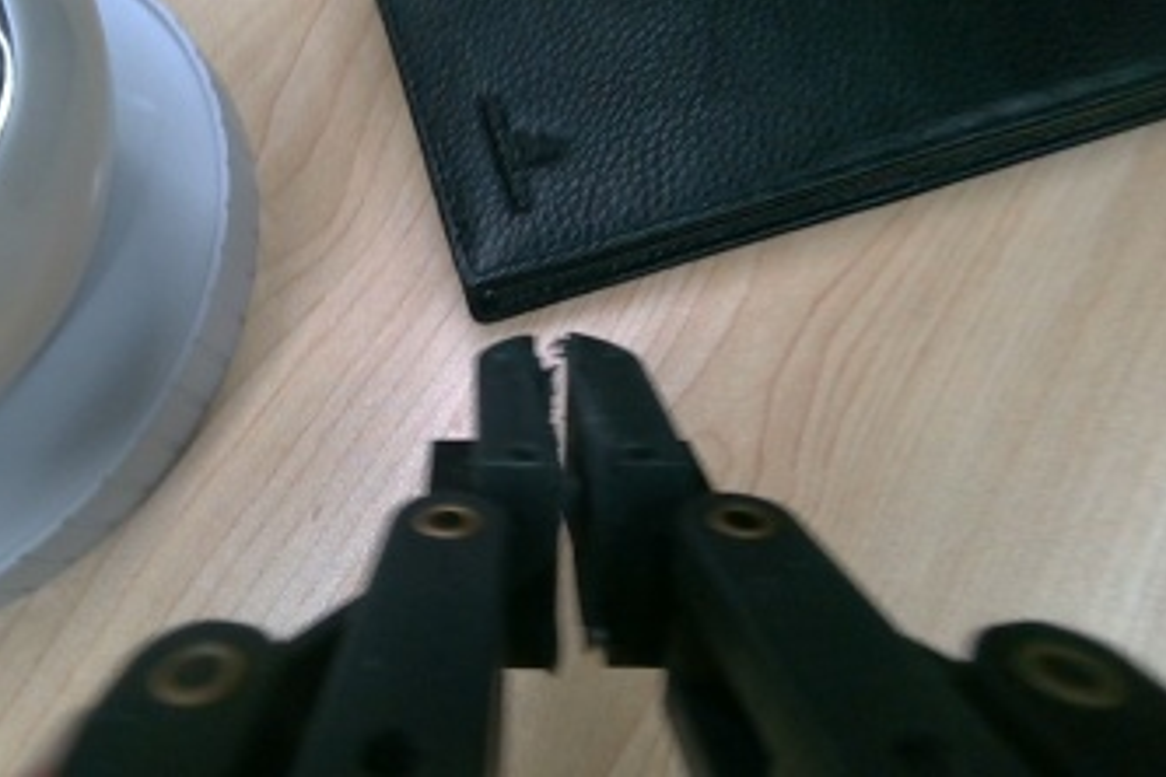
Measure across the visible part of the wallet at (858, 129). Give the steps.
Real size ≈ 14.5 cm
Edges: (418, 129), (1125, 129)
Size in the image = 1125 − 418 = 707 px
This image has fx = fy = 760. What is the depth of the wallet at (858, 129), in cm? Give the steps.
Distance = focal length × real size / size in the image = 760 × 14.5 / 707 = 15.6 cm
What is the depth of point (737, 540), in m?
0.069
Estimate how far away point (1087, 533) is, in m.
0.136
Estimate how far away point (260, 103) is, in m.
0.180
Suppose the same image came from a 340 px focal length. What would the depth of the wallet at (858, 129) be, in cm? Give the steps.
Distance = focal length × real size / size in the image = 340 × 14.5 / 707 = 7.0 cm
